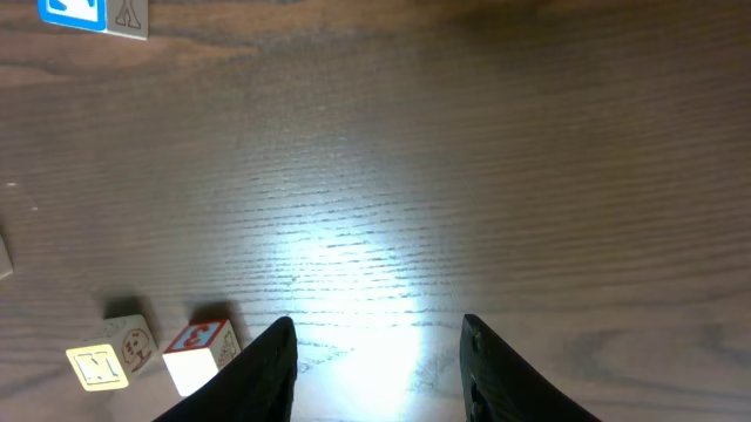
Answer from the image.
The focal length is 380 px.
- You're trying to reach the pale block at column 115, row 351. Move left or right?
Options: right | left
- left
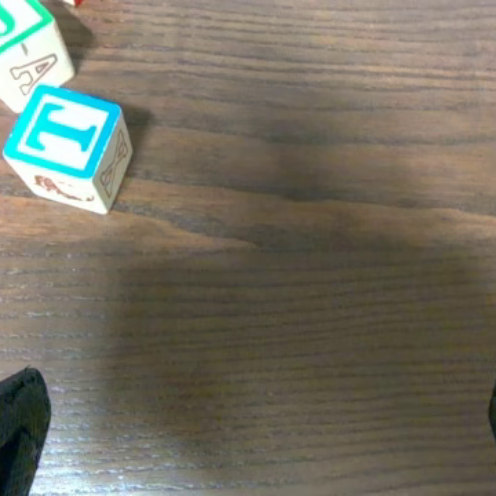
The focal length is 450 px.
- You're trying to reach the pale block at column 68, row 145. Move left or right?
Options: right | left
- left
